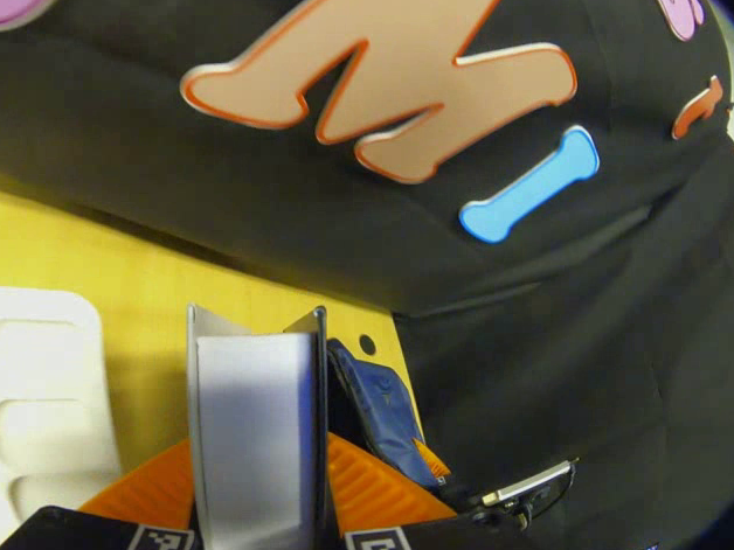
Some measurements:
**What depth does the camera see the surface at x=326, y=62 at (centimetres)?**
24.6 cm

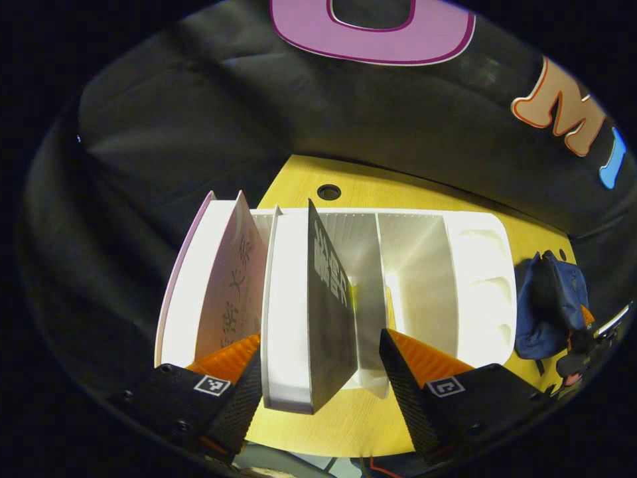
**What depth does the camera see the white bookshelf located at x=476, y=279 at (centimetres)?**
18.7 cm

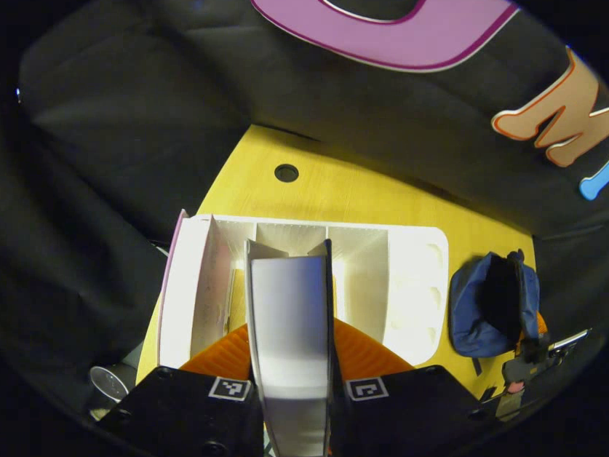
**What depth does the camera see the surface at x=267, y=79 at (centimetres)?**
29.6 cm

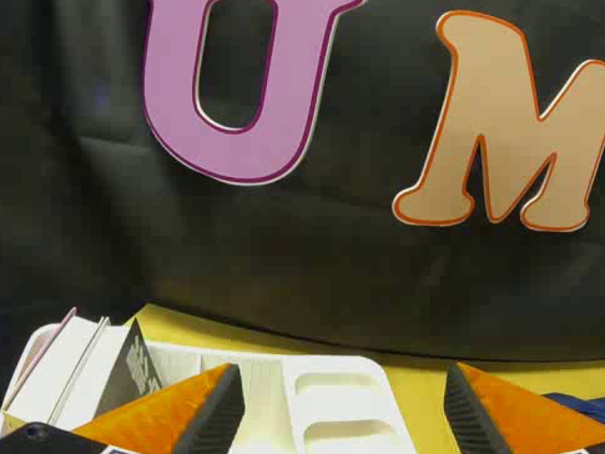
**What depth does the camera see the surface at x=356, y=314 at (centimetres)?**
58.9 cm

